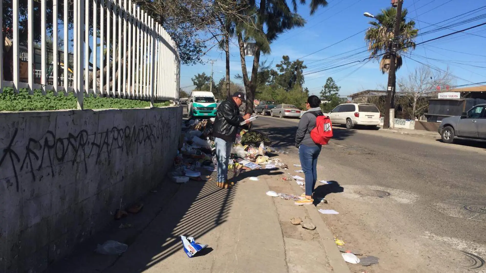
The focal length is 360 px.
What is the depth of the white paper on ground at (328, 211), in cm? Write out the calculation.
Edge pixels: (318, 211), (338, 212)
Physical size across the line of sight ≈ 32.3 cm
Apparent size = √((338 − 318)² + (212 − 211)²) = 20 px
Depth = focal length × physical size / apparent size = 360 × 32.3 / 20 = 581.4 cm
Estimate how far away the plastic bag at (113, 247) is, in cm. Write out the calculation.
Edge pixels: (96, 246), (127, 248)
Physical size across the line of sight ≈ 31.4 cm
Apparent size = √((127 − 96)² + (248 − 246)²) = 31 px
Depth = focal length × physical size / apparent size = 360 × 31.4 / 31 = 364.6 cm
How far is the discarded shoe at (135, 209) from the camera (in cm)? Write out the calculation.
Edge pixels: (127, 209), (143, 206)
Physical size across the line of sight ≈ 21.6 cm
Apparent size = √((143 − 127)² + (209 − 206)²) = 16 px
Depth = focal length × physical size / apparent size = 360 × 21.6 / 16 = 486.0 cm
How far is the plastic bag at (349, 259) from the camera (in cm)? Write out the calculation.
Edge pixels: (341, 255), (359, 261)
Physical size across the line of sight ≈ 21.8 cm
Apparent size = √((359 − 341)² + (261 − 255)²) = 19 px
Depth = focal length × physical size / apparent size = 360 × 21.8 / 19 = 413.1 cm
